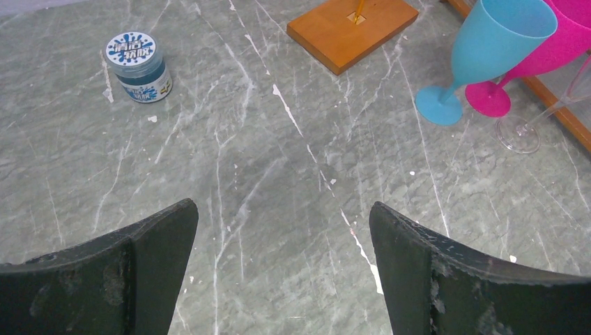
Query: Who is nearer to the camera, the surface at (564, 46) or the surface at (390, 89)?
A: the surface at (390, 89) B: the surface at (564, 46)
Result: B
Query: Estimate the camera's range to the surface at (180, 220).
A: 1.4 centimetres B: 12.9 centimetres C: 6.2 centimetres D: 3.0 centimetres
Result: B
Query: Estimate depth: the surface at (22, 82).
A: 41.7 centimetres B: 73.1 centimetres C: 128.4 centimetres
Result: A
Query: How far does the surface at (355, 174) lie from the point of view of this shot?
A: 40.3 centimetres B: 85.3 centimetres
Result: A
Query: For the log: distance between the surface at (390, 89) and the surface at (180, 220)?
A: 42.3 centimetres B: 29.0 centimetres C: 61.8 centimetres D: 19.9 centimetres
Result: A
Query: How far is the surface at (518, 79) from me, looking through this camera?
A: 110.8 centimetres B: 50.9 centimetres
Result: B
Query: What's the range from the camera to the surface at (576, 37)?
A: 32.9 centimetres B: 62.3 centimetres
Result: A
